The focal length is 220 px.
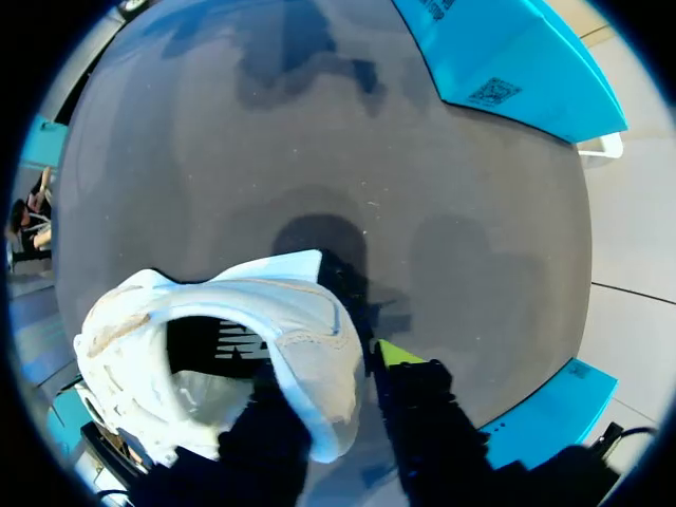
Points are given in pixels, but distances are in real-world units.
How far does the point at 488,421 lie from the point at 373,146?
0.376 meters

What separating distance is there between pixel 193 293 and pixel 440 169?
0.628ft

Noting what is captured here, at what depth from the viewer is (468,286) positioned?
0.181m

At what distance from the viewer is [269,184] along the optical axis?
0.149 meters

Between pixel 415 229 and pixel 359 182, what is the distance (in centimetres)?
5.6

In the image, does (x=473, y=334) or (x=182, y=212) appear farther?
(x=473, y=334)

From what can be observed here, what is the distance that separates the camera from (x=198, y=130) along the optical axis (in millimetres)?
133

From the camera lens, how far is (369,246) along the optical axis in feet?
0.539

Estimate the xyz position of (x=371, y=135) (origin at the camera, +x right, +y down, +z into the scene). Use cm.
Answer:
(1.4, -9.8, 15.6)

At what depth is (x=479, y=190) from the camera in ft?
0.572

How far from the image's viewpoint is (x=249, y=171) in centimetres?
14.6

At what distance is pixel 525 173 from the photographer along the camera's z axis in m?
0.183

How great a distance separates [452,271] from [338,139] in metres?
0.142

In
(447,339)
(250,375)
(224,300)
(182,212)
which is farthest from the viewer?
(447,339)

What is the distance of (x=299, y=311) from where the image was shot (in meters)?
0.081

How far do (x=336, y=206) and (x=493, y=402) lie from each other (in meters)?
0.311

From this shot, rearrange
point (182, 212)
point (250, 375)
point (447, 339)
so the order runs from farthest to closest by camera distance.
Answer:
point (447, 339) → point (182, 212) → point (250, 375)

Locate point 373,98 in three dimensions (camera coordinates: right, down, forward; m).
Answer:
(0.017, -0.137, 0.153)

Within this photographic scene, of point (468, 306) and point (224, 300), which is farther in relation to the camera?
point (468, 306)

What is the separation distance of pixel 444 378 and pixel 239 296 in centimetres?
9.2

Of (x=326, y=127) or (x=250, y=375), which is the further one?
(x=326, y=127)

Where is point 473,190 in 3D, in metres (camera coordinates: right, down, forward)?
(0.109, -0.063, 0.174)

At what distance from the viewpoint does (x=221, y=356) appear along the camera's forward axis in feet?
0.378
